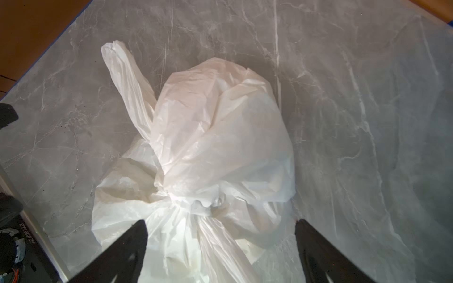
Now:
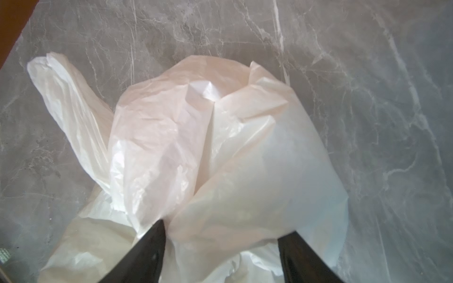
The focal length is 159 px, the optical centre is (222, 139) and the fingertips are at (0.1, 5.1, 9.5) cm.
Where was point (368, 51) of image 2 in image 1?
[335, 74]
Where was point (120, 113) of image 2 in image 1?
[169, 87]
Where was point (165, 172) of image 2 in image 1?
[194, 121]
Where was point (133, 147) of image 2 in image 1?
[179, 105]
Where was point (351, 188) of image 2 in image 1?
[315, 166]
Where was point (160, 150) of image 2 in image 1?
[194, 109]
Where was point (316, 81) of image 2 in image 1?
[299, 89]
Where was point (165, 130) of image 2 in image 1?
[199, 99]
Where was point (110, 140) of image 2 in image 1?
[159, 101]
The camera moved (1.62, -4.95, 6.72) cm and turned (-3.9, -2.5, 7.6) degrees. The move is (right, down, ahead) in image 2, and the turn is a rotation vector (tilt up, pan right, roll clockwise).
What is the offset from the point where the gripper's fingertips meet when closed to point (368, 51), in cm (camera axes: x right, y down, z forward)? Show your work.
Same point in image 1: (335, 74)
Lens distortion: small
Corrected for the turn = (335, 74) rotated by (3.9, 2.5, -7.6) degrees = (339, 43)
Parallax in x = 339 - 368 = -29 px
Pixels from centre = 339 - 222 = 117 px
Depth = (focal length * move right - pixels from centre * move ahead) / parallax = (159 * 1.62 - 117 * 6.72) / (-29) = (257.58 - 786.24) / (-29) = -528.66 / (-29) = 18.2 cm
Right of the camera ~ 16.9 cm
Down from the camera ~ -9.4 cm
From the fingertips = (right, down, depth) - fingertips = (16.9, -9.4, 18.2) - (0.1, 5.1, 9.5) = (16.8, -14.5, 8.7) cm
Between the fingers? no
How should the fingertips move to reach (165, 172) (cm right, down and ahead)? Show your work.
Same point in image 1: (194, 121)
Lens distortion: small, but non-square pixels can throw off triangulation
Estimated depth ~ 8.5 cm
Right of the camera ~ -3.0 cm
Down from the camera ~ 1.6 cm
From the fingertips = (right, down, depth) - fingertips = (-3.0, 1.6, 8.5) - (0.1, 5.1, 9.5) = (-3.1, -3.5, -1.0) cm
Between the fingers? no
